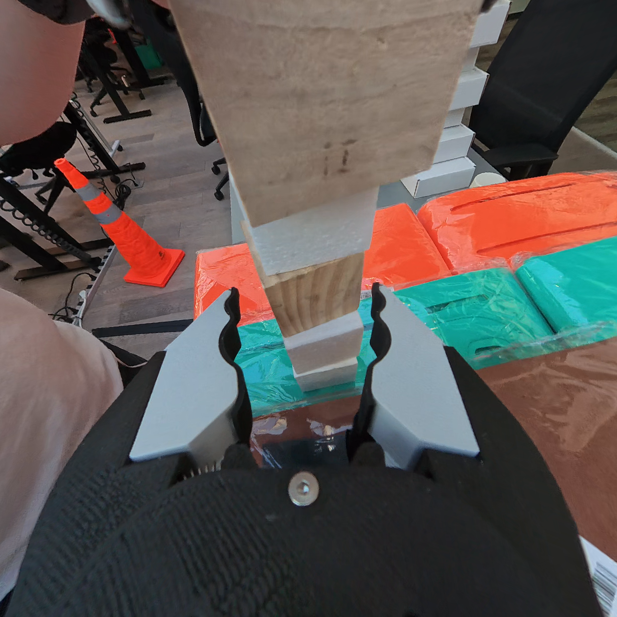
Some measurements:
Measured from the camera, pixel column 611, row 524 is 5.2 inches away.
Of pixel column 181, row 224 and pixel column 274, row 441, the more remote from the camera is pixel column 181, row 224.
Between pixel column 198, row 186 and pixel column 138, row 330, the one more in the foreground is pixel column 138, row 330.
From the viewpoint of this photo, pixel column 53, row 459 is 9.5 inches away.
